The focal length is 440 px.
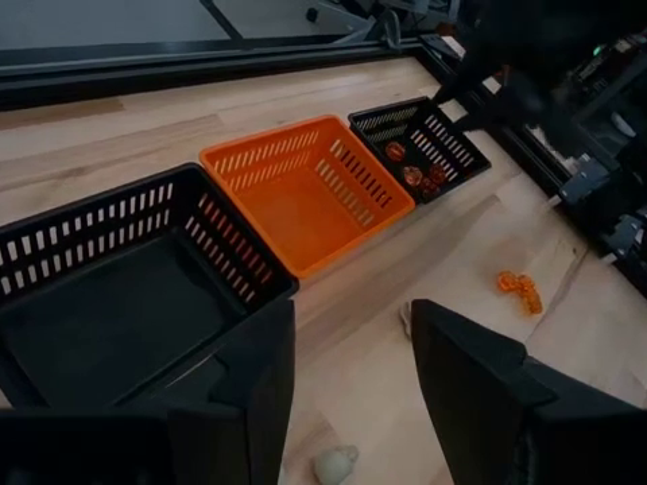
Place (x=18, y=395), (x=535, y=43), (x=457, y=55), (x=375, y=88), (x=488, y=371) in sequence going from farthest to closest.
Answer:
(x=457, y=55), (x=375, y=88), (x=535, y=43), (x=18, y=395), (x=488, y=371)

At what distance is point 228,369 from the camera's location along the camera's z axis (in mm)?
68

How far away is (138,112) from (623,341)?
582 mm

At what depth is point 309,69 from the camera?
21.06 inches

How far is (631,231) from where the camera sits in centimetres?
63.8

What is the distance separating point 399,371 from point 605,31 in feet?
1.004

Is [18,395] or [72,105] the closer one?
[18,395]

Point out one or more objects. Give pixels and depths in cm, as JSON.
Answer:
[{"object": "whitish trinket", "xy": [336, 464], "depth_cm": 27.7}]

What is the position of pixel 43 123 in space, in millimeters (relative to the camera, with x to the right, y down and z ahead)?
(-209, -89, 323)

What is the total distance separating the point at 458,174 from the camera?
51.3cm

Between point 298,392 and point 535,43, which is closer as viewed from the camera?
point 298,392

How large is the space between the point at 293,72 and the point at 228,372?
0.499 meters

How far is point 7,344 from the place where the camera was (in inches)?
9.20

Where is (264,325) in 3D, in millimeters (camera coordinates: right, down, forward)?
(-12, 17, 88)

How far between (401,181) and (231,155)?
7.98 inches

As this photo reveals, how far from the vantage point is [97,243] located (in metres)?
0.270

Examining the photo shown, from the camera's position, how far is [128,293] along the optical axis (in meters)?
0.280

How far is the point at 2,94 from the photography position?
12.02 inches
